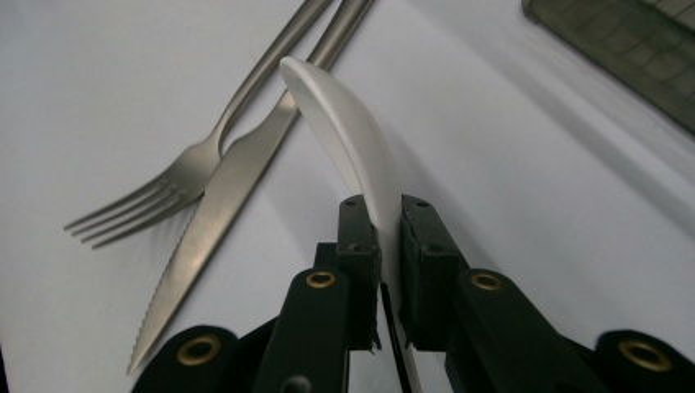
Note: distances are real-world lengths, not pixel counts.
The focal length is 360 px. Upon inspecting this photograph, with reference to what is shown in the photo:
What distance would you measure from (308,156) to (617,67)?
0.13m

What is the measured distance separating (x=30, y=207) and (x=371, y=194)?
0.17 m

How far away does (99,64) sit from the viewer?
0.638 feet

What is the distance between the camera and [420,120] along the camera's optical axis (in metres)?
0.15

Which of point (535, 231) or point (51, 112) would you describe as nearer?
point (535, 231)

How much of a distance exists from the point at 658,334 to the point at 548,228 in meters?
0.04

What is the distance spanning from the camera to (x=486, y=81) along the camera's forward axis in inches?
6.02

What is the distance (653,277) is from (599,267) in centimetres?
1.6

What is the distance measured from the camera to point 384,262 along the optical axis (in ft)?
0.29

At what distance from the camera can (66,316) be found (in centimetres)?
13.8

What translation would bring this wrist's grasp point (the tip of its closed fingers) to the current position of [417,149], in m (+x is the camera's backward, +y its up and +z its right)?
(-0.032, 0.025, 0.020)

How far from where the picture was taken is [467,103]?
15.0cm

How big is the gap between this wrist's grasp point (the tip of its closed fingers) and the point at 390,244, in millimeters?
23

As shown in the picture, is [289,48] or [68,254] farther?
[289,48]

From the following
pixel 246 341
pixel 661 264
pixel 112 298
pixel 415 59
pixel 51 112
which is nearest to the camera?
pixel 246 341

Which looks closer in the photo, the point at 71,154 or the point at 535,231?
the point at 535,231

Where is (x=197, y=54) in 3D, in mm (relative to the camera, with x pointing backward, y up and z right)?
(-186, 74, -78)

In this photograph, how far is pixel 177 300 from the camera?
0.13 m

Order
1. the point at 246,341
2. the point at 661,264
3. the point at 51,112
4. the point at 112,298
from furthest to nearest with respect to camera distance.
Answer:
the point at 51,112 > the point at 112,298 > the point at 661,264 > the point at 246,341

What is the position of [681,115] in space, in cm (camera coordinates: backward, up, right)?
(-12.9, 3.0, 12.2)

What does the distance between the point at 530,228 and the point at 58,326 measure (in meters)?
0.18

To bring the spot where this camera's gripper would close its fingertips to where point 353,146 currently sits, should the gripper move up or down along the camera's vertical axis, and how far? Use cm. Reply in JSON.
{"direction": "up", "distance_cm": 1.9}

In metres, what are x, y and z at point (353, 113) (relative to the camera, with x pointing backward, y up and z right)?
(-0.099, 0.023, 0.002)

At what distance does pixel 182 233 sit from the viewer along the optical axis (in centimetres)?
14.4

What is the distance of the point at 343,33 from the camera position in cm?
17.2

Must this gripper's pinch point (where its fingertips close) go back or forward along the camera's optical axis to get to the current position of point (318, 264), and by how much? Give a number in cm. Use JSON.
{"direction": "back", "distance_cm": 3.2}

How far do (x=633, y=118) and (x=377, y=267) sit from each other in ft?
0.42
